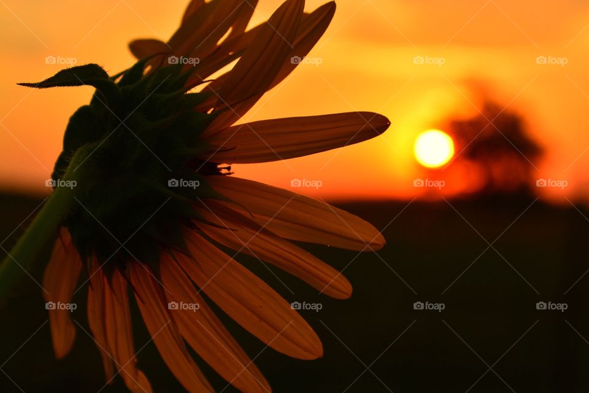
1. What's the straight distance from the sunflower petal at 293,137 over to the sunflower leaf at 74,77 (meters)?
The estimated distance from the sunflower leaf at 74,77 to the sunflower petal at 293,137 is 0.054 metres.
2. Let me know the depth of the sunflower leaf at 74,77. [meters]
From the viewpoint of this photo, the sunflower leaf at 74,77 is 0.175 metres away.
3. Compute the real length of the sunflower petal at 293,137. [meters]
In the real world, the longest dimension of the sunflower petal at 293,137 is about 0.041 metres.
